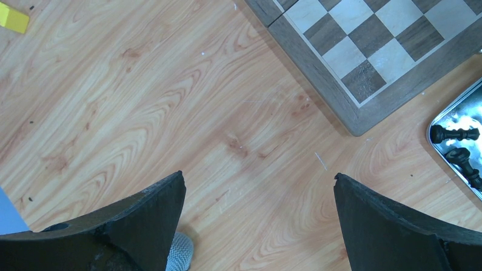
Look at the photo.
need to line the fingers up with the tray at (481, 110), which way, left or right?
Right, no doubt.
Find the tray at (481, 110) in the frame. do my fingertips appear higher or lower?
The fingertips are lower in the frame.
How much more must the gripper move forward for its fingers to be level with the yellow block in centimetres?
About 26.6 centimetres.
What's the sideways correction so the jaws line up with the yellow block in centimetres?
32.8 centimetres left, approximately.
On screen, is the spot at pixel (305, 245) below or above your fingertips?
In the image, the spot at pixel (305, 245) is below the fingertips.
